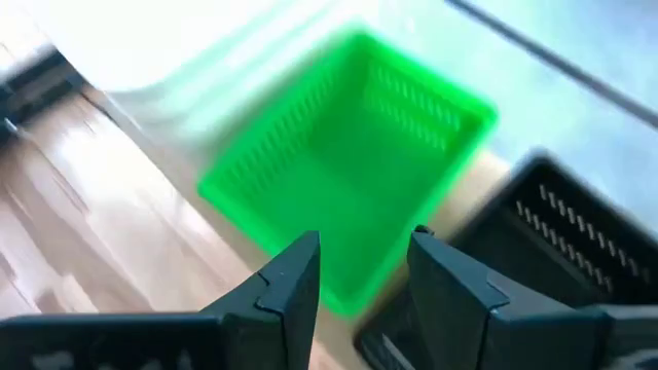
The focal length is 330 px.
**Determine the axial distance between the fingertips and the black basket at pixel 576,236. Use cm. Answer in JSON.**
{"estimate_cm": 9.0}

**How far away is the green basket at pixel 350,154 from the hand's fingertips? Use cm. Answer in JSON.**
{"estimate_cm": 16.3}

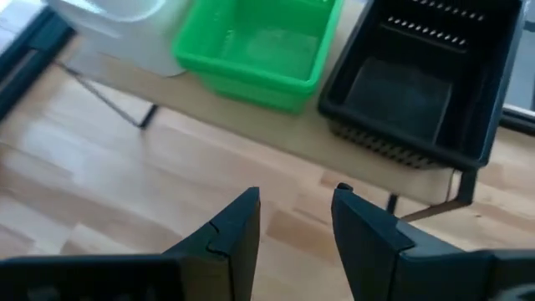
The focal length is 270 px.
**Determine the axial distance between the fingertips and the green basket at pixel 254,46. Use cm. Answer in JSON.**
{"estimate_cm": 21.2}

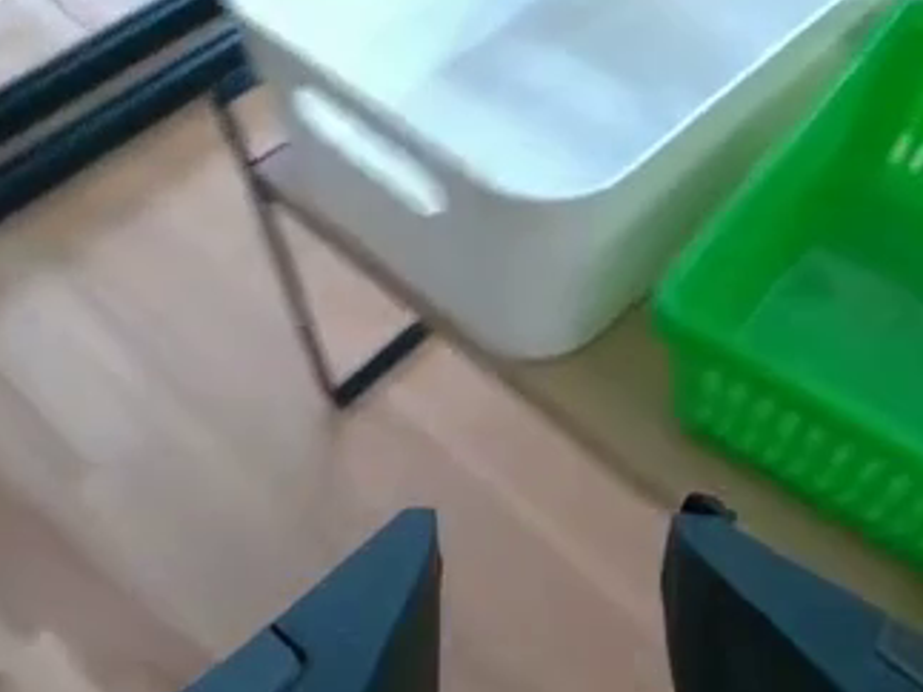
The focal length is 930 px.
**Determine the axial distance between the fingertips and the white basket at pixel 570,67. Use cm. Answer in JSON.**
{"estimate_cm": 29.3}

